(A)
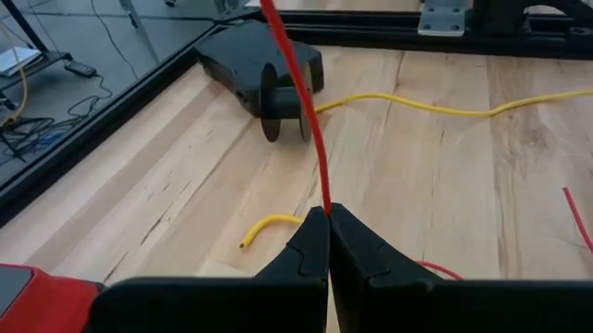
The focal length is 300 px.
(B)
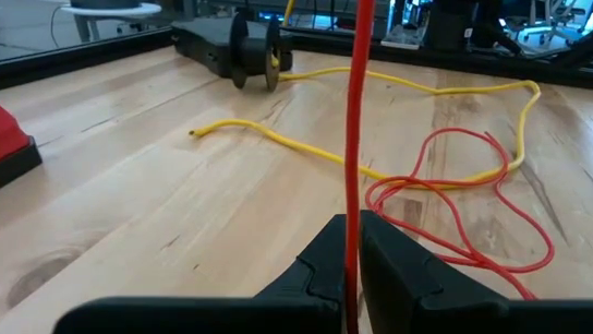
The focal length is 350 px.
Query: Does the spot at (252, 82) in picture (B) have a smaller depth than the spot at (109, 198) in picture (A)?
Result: No.
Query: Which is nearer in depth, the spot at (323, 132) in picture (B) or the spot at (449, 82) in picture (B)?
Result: The spot at (323, 132) in picture (B).
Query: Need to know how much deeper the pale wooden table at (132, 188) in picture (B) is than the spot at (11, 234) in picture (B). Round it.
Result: 3 centimeters.
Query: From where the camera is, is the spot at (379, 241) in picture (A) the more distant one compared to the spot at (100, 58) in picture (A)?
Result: No.
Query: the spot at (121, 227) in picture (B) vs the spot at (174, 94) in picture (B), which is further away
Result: The spot at (174, 94) in picture (B).
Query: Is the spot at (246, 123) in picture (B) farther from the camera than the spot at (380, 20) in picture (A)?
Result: No.
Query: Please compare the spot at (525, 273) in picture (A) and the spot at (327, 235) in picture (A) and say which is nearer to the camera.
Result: The spot at (327, 235) in picture (A).
